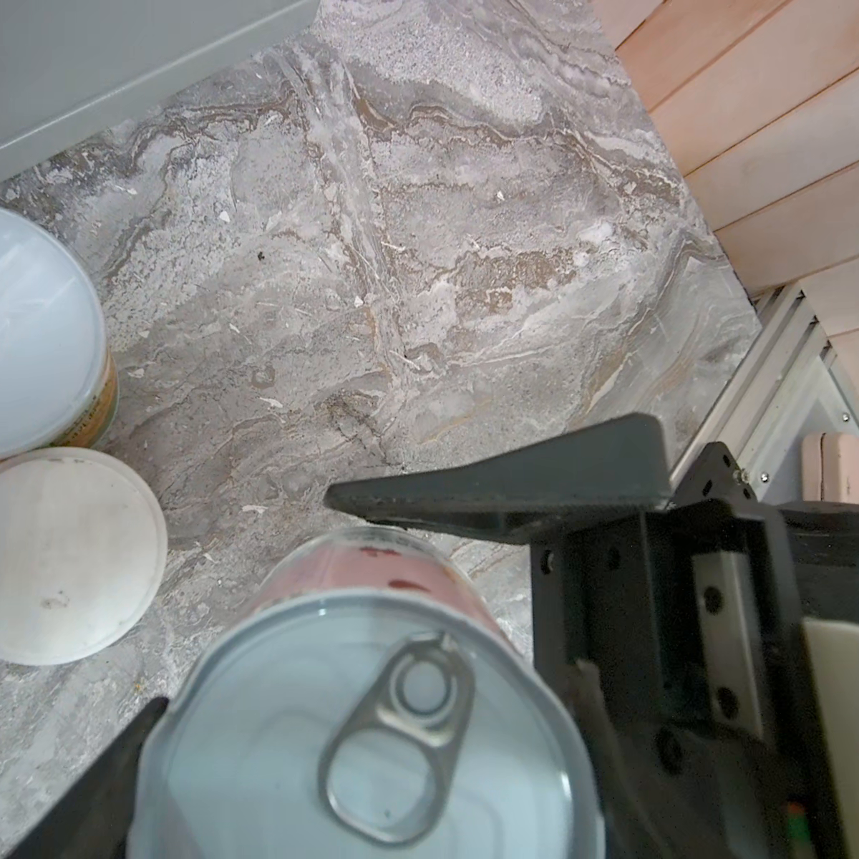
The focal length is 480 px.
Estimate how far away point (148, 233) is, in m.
0.25
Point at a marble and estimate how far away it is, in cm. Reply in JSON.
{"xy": [396, 245], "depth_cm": 30.8}
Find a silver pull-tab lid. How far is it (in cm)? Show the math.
Position in the image: (434, 675)
Edge pixels: (355, 707), (456, 763)
Apparent size = √((456 - 355)² + (763 - 707)²) = 115 px
True size ≈ 1.8 cm
Distance from the camera = focal length × true size / apparent size = 480 × 1.8 / 115 = 7.5 cm
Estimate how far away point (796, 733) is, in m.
0.10
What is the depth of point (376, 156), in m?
0.31
